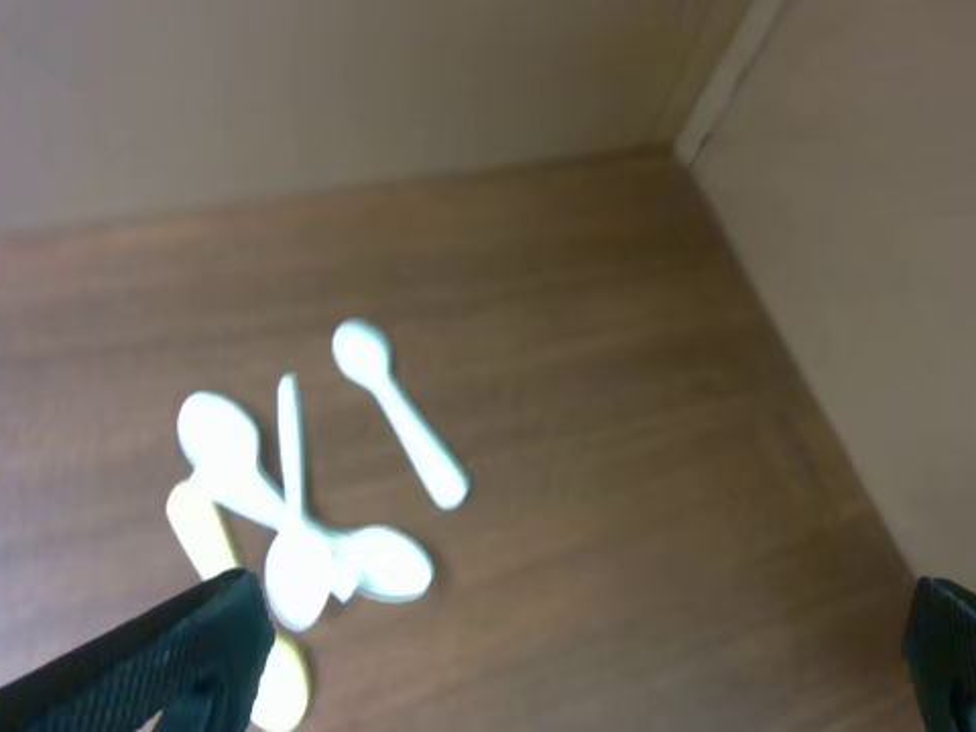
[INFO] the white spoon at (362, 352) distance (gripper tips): 16.4 inches
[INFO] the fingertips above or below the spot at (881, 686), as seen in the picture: above
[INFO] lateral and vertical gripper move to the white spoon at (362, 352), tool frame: left by 6.4 inches, down by 4.7 inches
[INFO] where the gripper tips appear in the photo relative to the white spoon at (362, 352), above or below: below
